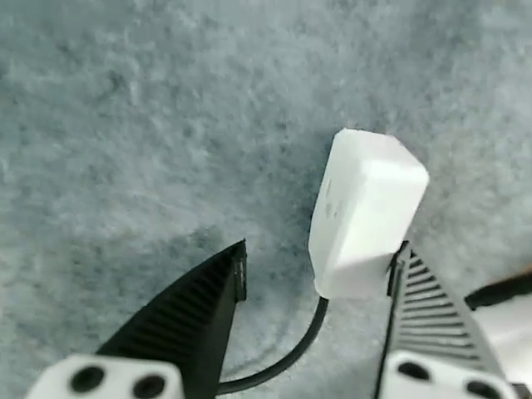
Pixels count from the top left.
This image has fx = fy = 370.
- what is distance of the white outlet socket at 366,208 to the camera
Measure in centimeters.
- ~10.2 cm
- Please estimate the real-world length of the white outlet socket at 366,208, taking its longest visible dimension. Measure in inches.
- ~2.1 in
